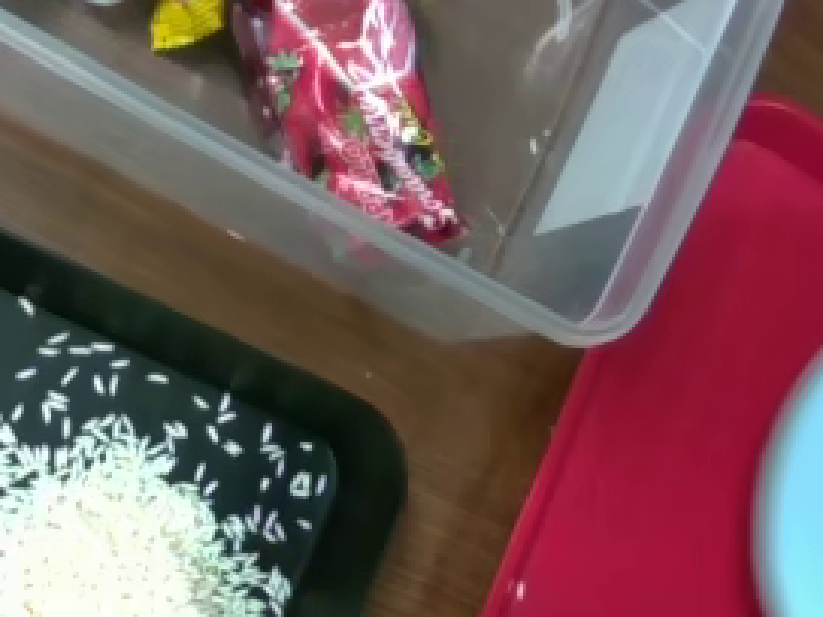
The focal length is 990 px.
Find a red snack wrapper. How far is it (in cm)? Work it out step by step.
Pixel: (322, 22)
Edge pixels: (254, 103), (416, 64)
Size in pixels = √((416 − 254)² + (103 − 64)²) = 167 px
Actual size ≈ 5.3 cm
Depth = focal length × actual size / size in pixels = 990 × 5.3 / 167 = 31.4 cm
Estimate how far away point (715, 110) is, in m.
0.270
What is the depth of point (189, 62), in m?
0.321
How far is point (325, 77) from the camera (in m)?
0.303
